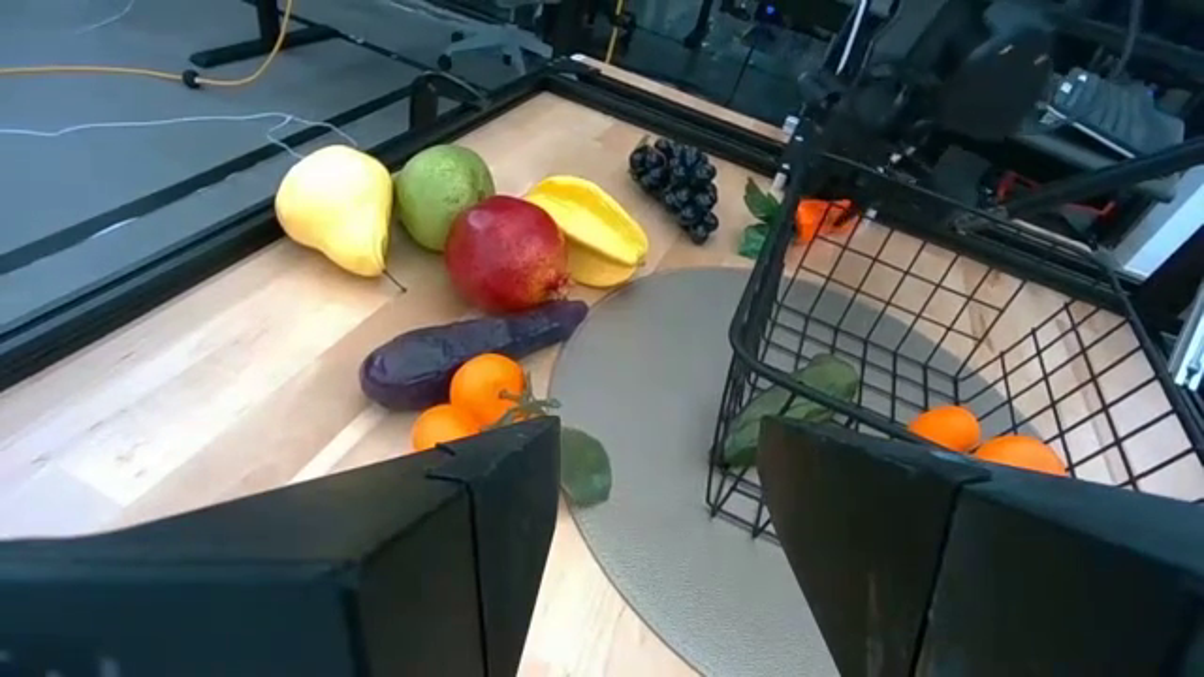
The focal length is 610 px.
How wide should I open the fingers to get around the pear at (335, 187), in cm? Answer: Around 8 centimetres
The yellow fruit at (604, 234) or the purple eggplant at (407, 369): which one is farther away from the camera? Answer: The yellow fruit
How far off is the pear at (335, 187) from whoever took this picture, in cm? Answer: Around 43 centimetres
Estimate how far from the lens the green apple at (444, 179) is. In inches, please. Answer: Around 18 inches
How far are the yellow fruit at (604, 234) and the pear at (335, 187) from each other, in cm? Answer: Around 20 centimetres
